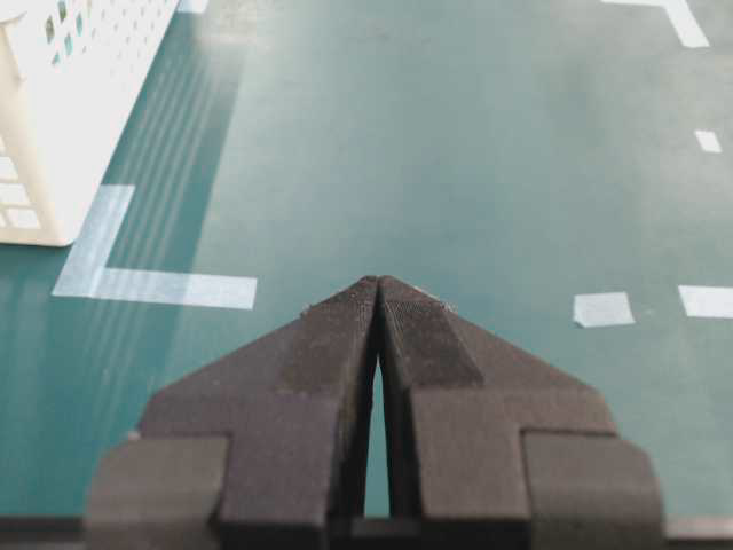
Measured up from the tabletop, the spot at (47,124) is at 69 millimeters.
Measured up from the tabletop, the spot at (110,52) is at 51 millimeters.
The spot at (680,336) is 0 millimeters above the tabletop.
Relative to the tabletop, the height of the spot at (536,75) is 0 millimeters.
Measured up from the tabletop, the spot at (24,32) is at 110 millimeters.
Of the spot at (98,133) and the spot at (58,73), the spot at (58,73) is higher.
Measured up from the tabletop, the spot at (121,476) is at 190 millimeters.
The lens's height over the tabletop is 247 millimeters.
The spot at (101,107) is 36 millimeters above the tabletop.
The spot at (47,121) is 70 millimeters above the tabletop.
